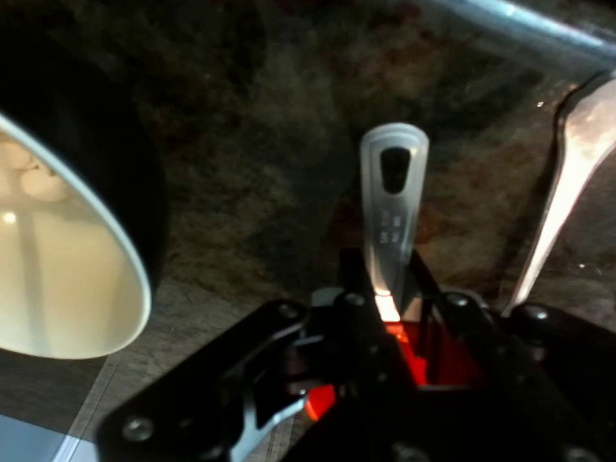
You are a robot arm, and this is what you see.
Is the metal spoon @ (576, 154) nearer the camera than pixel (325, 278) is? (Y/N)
Y
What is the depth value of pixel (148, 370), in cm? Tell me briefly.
Looks like 30.9 cm.
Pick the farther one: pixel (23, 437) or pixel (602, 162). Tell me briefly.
Pixel (23, 437), I'd say.
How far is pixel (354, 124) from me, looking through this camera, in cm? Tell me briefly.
Close to 15.3 cm.
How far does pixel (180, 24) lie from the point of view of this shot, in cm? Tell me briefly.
Maybe 13.9 cm.
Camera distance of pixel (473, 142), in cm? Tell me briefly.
Close to 15.1 cm.
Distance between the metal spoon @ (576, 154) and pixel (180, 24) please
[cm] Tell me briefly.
Approximately 12.4 cm.
